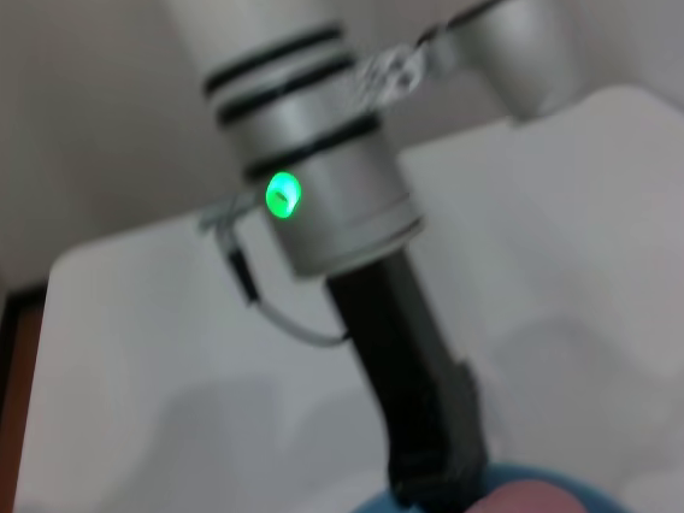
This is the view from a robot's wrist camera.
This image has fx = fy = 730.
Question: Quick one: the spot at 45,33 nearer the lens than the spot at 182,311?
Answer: No.

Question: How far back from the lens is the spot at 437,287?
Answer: Roughly 0.525 metres from the viewpoint.

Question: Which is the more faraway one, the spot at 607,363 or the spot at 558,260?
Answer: My answer is the spot at 558,260.

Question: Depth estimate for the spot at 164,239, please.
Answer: 0.654 metres or so.

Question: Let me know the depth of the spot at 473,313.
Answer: Roughly 0.497 metres.

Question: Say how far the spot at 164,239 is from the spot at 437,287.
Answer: 0.265 metres or so.

